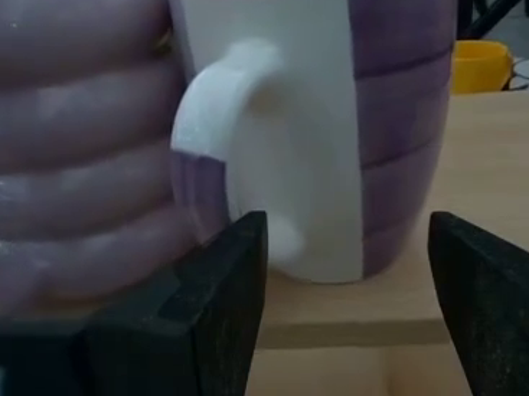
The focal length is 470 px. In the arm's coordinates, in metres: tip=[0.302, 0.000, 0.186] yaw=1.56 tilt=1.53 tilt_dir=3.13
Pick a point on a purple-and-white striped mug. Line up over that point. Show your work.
Purple-and-white striped mug: pixel (333, 108)
Going straight down, the gripper lands at: (366, 380)
Offset right in the image ~ -0.003 m
Offset up in the image ~ 0.020 m
Image right, in the arm's axes = (cos(yaw), sin(yaw)) = (cos(1.56), sin(1.56)) = (0.011, 1.000)
Image up, in the arm's axes = (-sin(yaw), cos(yaw)) = (-1.000, 0.011)
Move = offset right * image right + offset up * image up = -0.003 * (0.011, 1.000) + 0.020 * (-1.000, 0.011) = (-0.020, -0.003) m
Goal = tip + move = (0.302, 0.000) + (-0.020, -0.003) = (0.282, -0.003) m
Length of the move = sqrt((-0.020)**2 + (-0.003)**2) = 0.02022 m
Lined up already (within 0.02 m)? 0.02022 >= 0.02, so no
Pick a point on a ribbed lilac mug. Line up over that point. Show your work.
Ribbed lilac mug: pixel (25, 137)
Going straight down, the gripper lands at: (366, 380)
Offset right in the image ~ -0.090 m
Offset up in the image ~ 0.029 m
Image right, in the arm's axes = (cos(yaw), sin(yaw)) = (cos(1.56), sin(1.56)) = (0.011, 1.000)
Image up, in the arm's axes = (-sin(yaw), cos(yaw)) = (-1.000, 0.011)
Move = offset right * image right + offset up * image up = -0.090 * (0.011, 1.000) + 0.029 * (-1.000, 0.011) = (-0.030, -0.090) m
Goal = tip + move = (0.302, 0.000) + (-0.030, -0.090) = (0.272, -0.090) m
Length of the move = sqrt((-0.030)**2 + (-0.090)**2) = 0.095 m
Lined up already (within 0.02 m)? 0.095 >= 0.02, so no
